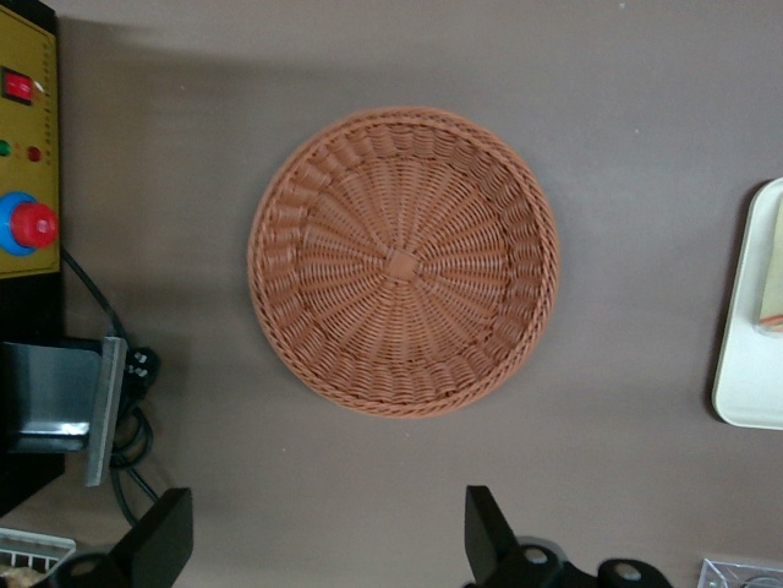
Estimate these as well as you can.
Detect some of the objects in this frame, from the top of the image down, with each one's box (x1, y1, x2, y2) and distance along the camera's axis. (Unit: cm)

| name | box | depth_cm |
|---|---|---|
| yellow control box | [0, 6, 60, 279] | 44.0 |
| brown wicker basket | [248, 108, 558, 418] | 48.8 |
| white tray | [713, 178, 783, 429] | 51.2 |
| white plastic basket | [0, 528, 76, 573] | 54.0 |

